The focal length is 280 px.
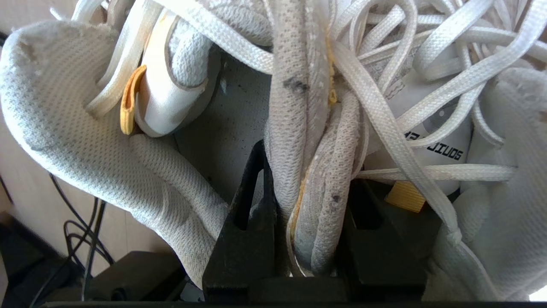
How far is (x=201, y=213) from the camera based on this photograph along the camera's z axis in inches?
5.98

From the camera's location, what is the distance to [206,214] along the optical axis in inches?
5.96

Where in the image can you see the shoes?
[307, 180]
